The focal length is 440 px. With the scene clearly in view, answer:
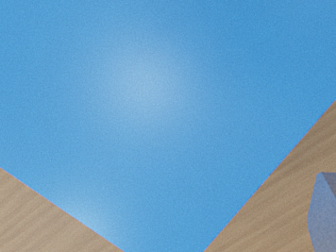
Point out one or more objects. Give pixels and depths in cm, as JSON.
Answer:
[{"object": "box", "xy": [174, 35], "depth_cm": 20.3}]

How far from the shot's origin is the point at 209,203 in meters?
0.230

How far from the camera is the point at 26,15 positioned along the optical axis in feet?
0.692

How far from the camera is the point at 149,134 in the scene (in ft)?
0.728

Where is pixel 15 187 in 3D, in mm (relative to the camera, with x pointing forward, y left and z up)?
(334, 115, -46)

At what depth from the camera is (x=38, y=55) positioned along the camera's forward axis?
21.7 cm

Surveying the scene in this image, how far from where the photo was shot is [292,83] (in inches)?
7.98

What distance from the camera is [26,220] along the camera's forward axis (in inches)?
13.47

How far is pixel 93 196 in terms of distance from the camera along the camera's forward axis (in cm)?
23.9

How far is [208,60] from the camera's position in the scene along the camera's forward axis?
20.5 cm

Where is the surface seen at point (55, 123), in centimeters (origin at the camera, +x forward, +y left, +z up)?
(22.8, 5.8, 0.2)
